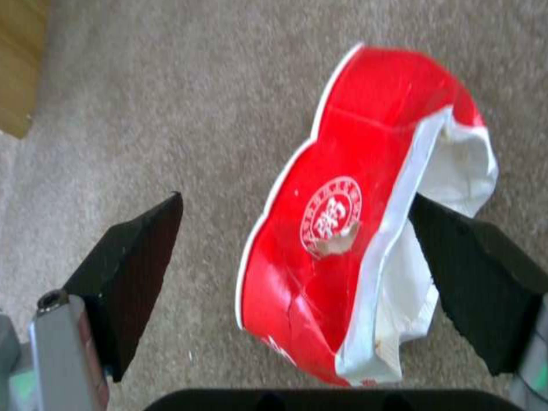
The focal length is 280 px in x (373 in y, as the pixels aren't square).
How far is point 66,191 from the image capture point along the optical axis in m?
0.357

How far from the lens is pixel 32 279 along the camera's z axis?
0.349 metres

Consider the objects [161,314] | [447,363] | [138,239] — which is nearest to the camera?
[138,239]

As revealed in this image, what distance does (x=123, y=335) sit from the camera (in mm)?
80

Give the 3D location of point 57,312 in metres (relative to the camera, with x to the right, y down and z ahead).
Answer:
(-0.051, 0.019, 0.066)

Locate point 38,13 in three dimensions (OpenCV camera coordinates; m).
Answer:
(-0.428, -0.263, 0.510)

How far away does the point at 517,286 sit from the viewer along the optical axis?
72mm

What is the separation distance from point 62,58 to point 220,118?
0.366 m

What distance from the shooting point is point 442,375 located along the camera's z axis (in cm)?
14.9

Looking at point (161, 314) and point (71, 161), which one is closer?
point (161, 314)

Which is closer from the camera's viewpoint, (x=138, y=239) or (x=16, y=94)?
(x=138, y=239)

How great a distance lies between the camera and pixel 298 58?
242 mm

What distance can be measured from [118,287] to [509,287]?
0.347ft

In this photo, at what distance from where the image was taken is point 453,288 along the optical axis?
97mm

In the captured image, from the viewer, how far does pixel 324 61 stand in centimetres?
22.9

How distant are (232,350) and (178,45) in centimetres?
25.6

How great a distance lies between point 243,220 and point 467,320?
164mm
